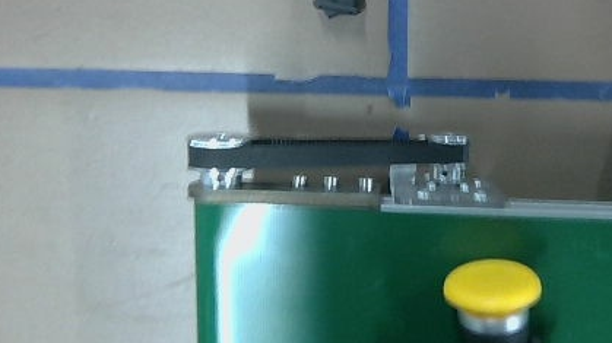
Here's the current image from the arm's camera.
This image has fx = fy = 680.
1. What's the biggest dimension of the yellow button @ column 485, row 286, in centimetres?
4.0 centimetres
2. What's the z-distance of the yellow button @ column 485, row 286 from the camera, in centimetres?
27.7 centimetres
